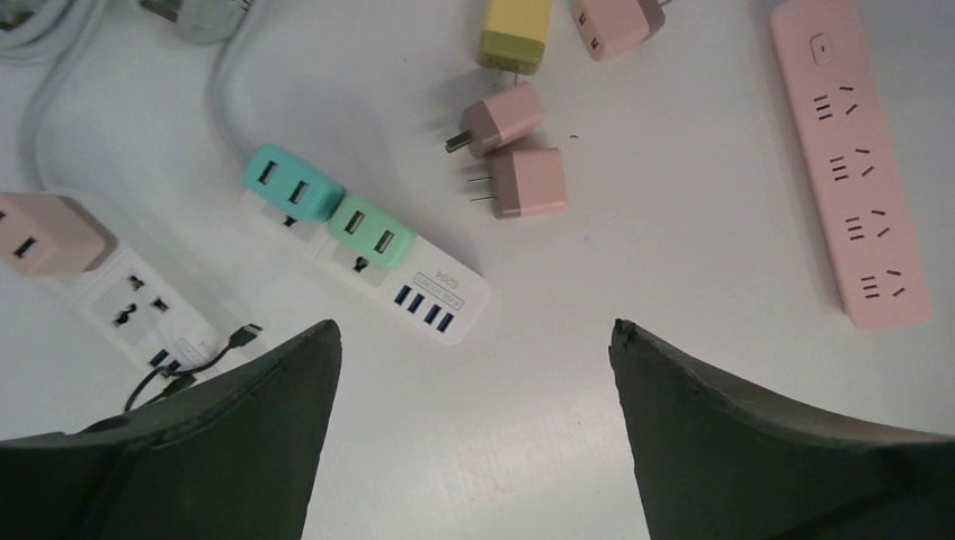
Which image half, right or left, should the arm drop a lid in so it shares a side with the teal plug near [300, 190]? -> left
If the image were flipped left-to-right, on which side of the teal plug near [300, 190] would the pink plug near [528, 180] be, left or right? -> left
